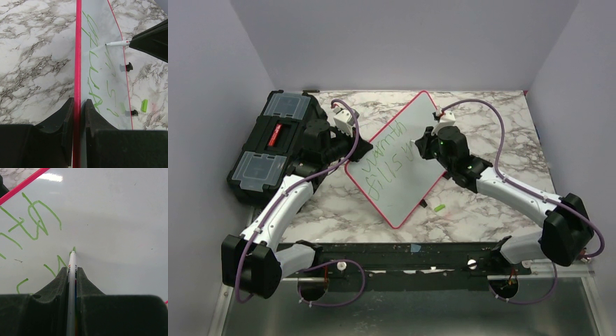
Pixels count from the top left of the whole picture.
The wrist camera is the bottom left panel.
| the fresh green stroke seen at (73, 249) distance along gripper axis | 0.04 m |
